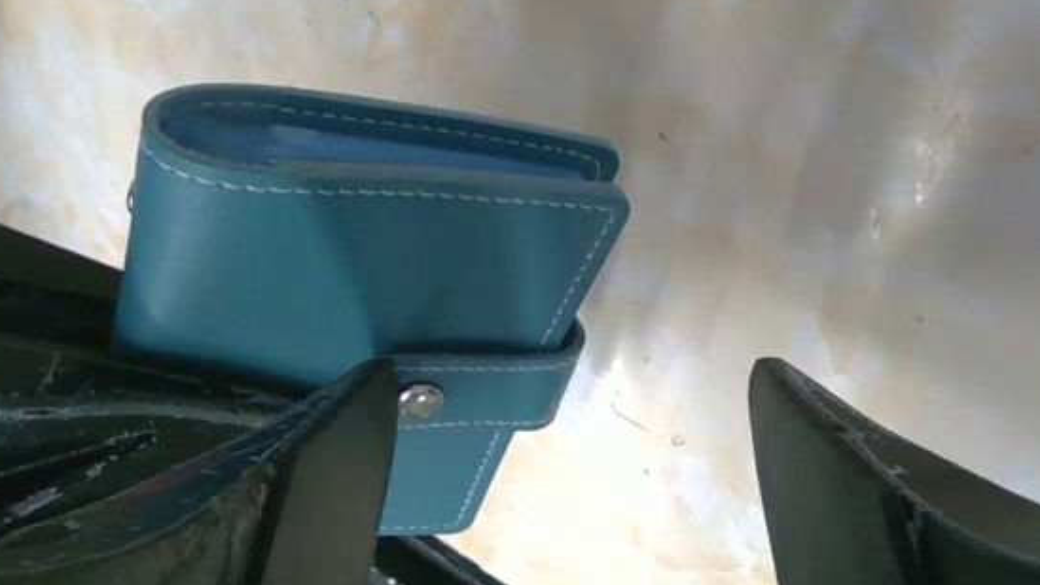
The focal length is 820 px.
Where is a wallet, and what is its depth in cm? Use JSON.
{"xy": [362, 230], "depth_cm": 12.2}
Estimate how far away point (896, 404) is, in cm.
16.0
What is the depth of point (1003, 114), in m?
0.129
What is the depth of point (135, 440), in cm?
12.9
